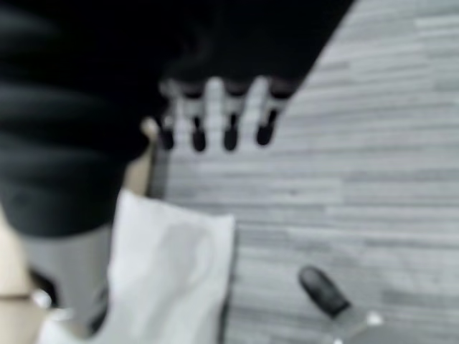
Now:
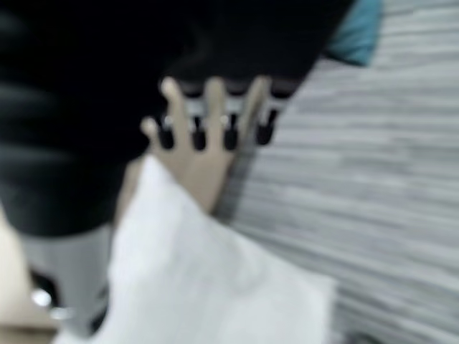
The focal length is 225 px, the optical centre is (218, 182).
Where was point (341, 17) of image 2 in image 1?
on the gripper
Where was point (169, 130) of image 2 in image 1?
on the gripper
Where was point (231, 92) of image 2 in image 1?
on the gripper
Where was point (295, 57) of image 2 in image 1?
on the gripper
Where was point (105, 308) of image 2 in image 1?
on the gripper
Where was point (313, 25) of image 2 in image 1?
on the gripper
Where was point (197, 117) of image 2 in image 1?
on the gripper
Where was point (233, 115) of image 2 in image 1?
on the gripper
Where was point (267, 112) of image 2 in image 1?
on the gripper
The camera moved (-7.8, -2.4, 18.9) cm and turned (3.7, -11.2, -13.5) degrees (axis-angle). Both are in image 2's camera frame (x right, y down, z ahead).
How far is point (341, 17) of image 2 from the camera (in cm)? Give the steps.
In image 1: it moves with the camera, so can't triangulate
Depth ≈ 6.6 cm
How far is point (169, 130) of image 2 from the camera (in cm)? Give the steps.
In image 1: it moves with the camera, so can't triangulate
Depth ≈ 16.4 cm
